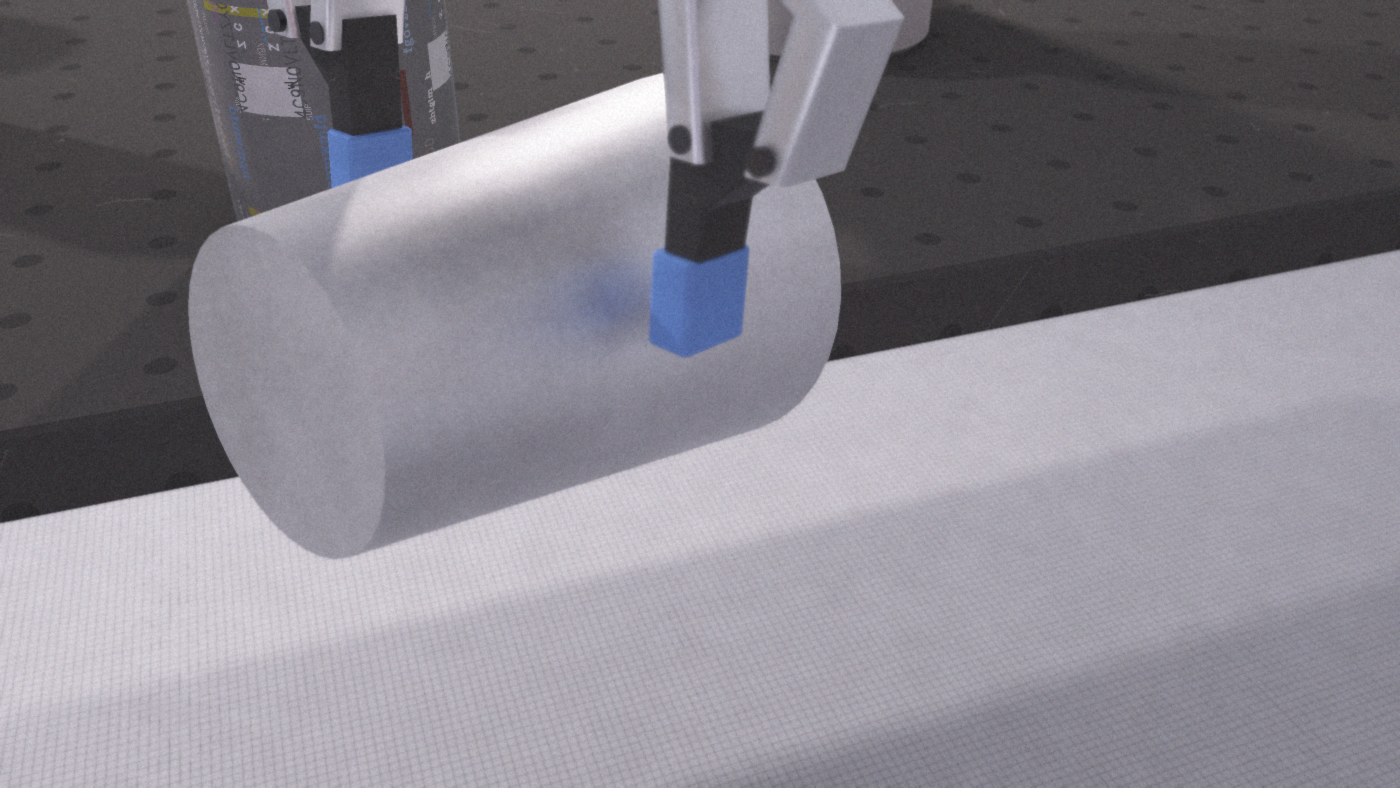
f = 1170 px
Prompt: what depth is the cup @ [489, 328] at
I need it in m.
Response: Roughly 0.19 meters

Prompt: Please tell me the depth of the spot at [577, 492] as seen from the camera. I need it in m.
Response: Roughly 1.73 meters

Prompt: Under 0.8 meters from the camera, the spot at [1363, 538]? Return a boolean.
Response: False

Prompt: In terms of distance from the camera, by what margin does the spot at [836, 374] exceed the spot at [370, 521] (m)?
Response: Roughly 1.82 meters

Prompt: nearer the camera? the spot at [1149, 515] or the spot at [557, 720]
Response: The spot at [557, 720]

